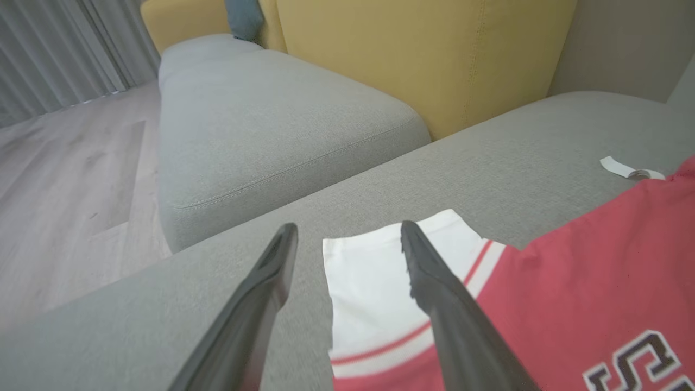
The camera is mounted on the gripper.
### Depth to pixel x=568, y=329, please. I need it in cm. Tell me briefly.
In camera coordinates, pixel x=568, y=329 has a depth of 16.9 centimeters.

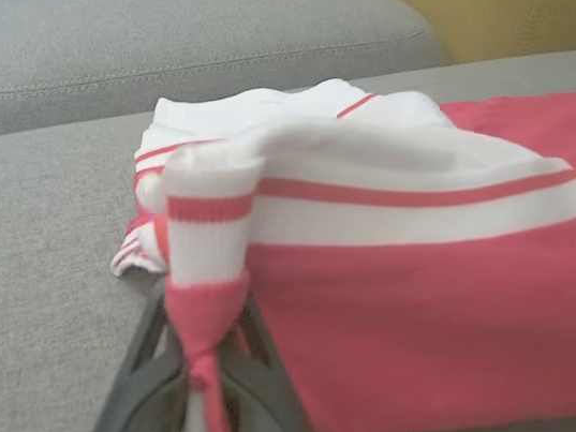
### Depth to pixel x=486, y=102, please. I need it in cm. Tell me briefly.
In camera coordinates, pixel x=486, y=102 has a depth of 33.7 centimeters.

